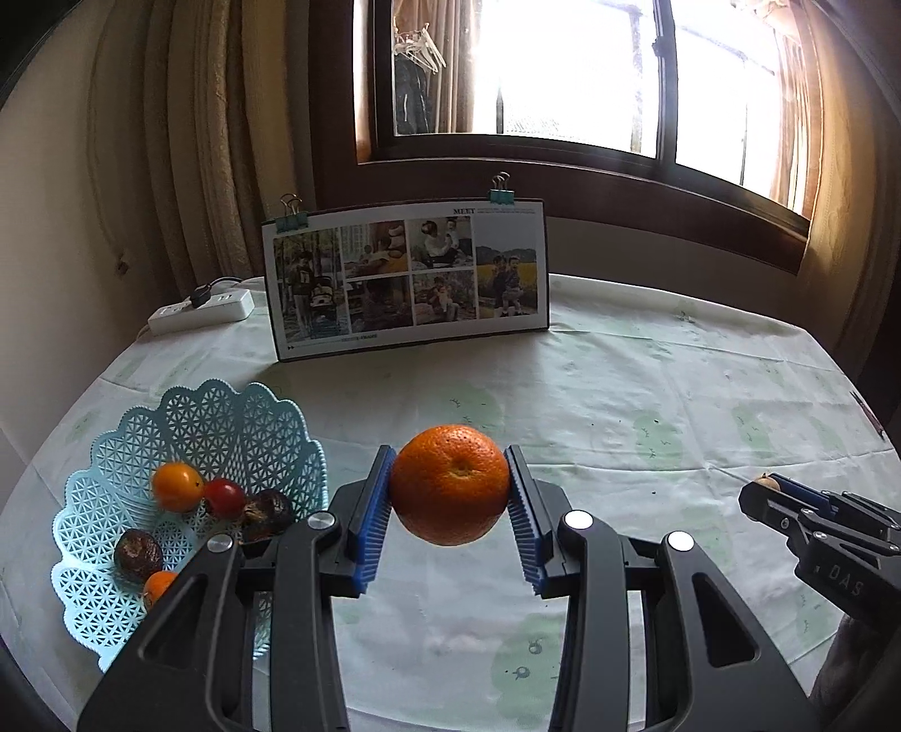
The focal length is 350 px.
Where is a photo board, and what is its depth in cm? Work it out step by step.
Location: (407, 276)
Edge pixels: (399, 205), (416, 342)
Size in pixels = √((416 - 399)² + (342 - 205)²) = 138 px
Physical size ≈ 13.9 cm
Distance = focal length × physical size / size in pixels = 350 × 13.9 / 138 = 35.3 cm
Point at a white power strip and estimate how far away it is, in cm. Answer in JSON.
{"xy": [200, 310], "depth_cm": 39.4}
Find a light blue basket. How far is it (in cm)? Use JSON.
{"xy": [224, 416], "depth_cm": 21.6}
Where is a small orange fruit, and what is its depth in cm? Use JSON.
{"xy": [177, 487], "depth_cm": 16.8}
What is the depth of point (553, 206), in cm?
64.6
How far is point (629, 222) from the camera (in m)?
0.625
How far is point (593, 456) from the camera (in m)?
0.231
